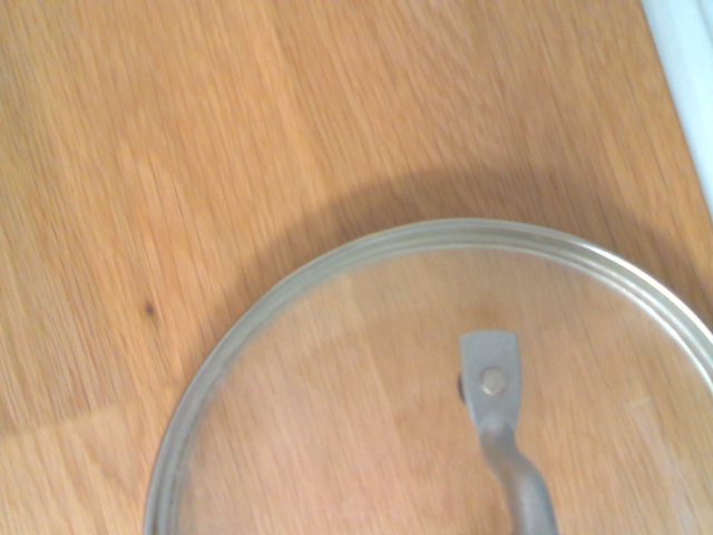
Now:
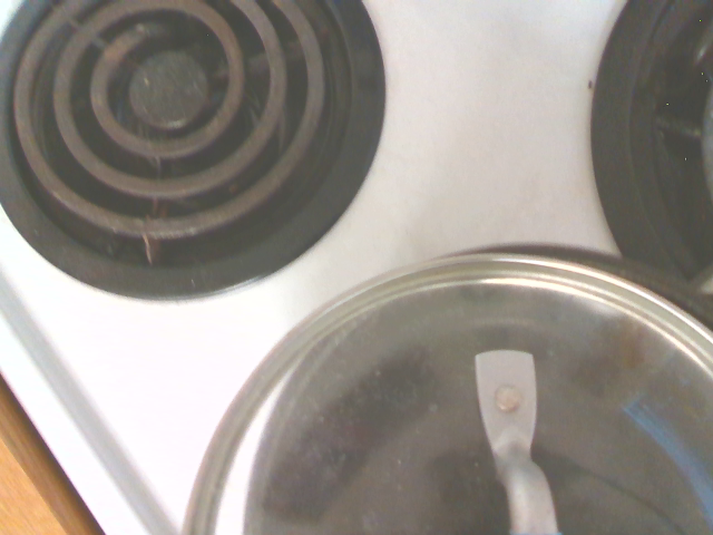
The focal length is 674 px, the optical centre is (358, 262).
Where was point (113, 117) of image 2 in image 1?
out of view
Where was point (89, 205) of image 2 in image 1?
out of view
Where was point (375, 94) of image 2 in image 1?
out of view
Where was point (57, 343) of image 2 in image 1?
out of view
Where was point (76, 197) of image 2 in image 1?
out of view
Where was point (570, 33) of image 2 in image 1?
out of view
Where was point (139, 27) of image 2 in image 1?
out of view
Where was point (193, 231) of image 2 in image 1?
out of view
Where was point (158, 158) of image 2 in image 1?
out of view
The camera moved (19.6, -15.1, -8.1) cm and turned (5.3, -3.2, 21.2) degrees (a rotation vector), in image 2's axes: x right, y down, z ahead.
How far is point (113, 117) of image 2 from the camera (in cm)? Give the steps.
Same point in image 1: out of view, so can't triangulate
Depth ~ 29.5 cm
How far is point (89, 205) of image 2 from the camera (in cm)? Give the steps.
Same point in image 1: out of view, so can't triangulate
Depth ~ 28.8 cm
